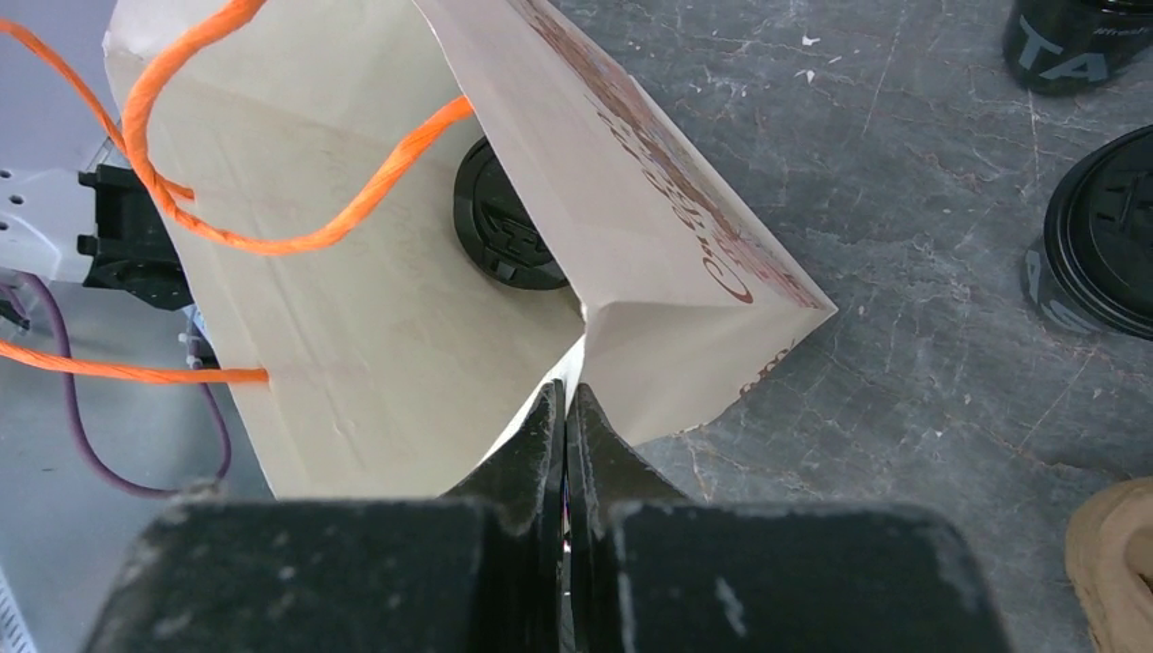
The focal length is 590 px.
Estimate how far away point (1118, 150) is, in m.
0.23
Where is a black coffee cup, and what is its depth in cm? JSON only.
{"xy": [1087, 271], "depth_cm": 23.0}
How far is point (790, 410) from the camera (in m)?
0.35
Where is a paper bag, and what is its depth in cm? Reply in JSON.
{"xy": [405, 350], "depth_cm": 23.7}
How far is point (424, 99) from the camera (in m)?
0.30
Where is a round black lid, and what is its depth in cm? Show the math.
Location: (498, 234)
Edge pixels: (461, 168), (529, 289)
Size in pixels = √((529 − 461)² + (289 − 168)²) = 139 px
Actual size ≈ 7.5 cm
Distance from the camera = focal length × actual size / size in pixels = 590 × 7.5 / 139 = 31.8 cm
